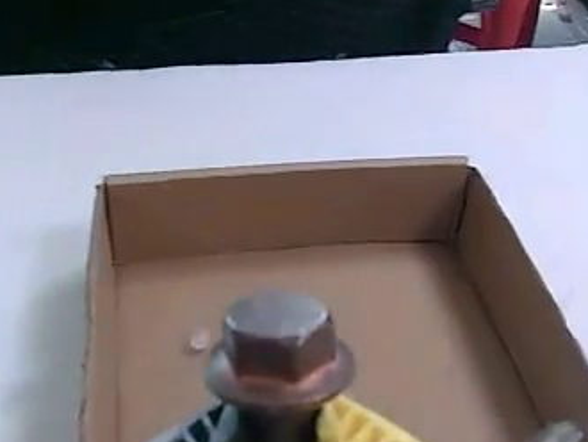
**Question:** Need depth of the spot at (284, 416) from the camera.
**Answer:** about 0.110 metres

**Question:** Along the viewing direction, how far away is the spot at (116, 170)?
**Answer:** about 0.365 metres

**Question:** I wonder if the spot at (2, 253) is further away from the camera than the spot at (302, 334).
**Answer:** yes

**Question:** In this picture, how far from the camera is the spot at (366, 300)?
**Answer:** about 0.340 metres

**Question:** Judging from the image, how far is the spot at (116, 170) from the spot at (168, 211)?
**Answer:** about 0.058 metres

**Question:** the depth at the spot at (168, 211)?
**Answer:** about 0.320 metres

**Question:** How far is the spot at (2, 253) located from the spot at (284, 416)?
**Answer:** about 0.227 metres

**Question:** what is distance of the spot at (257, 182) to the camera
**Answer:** about 0.324 metres

